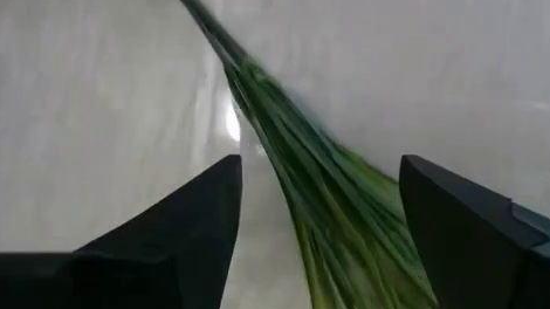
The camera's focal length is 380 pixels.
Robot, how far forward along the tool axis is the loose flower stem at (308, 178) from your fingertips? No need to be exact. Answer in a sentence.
Moving straight along its axis, the tool tip reaches the level of the loose flower stem at (308, 178) after 2 inches.
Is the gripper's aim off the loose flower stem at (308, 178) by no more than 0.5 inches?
no
